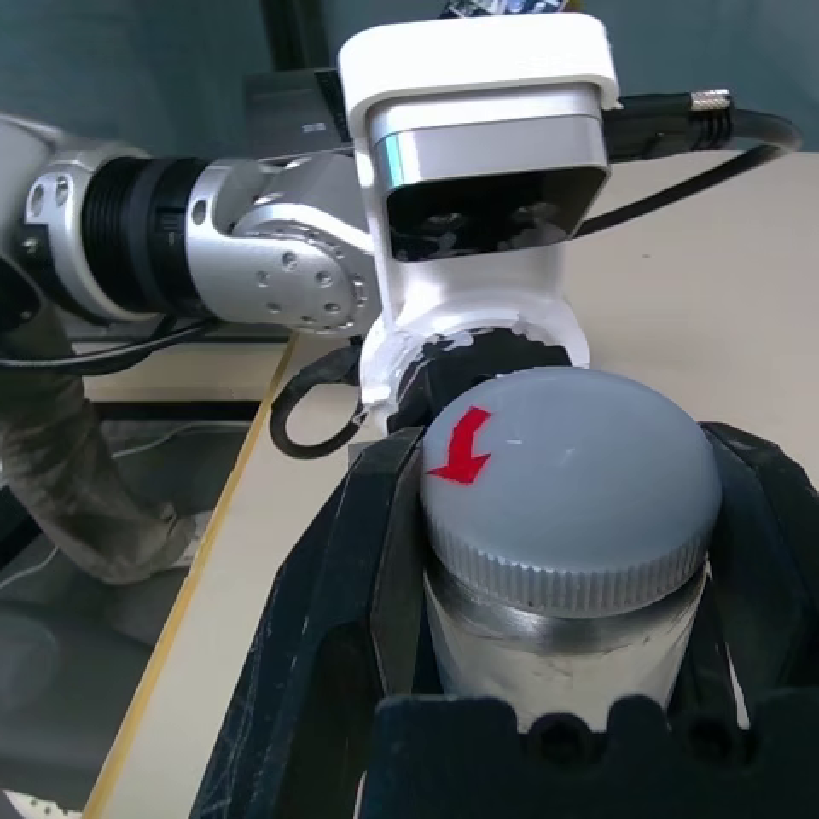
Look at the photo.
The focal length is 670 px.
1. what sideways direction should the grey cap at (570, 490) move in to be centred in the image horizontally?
left
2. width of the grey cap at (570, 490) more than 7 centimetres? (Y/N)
N.
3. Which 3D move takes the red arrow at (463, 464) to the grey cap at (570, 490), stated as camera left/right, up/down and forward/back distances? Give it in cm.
1.6 to the right, 0.3 down and 0.7 back
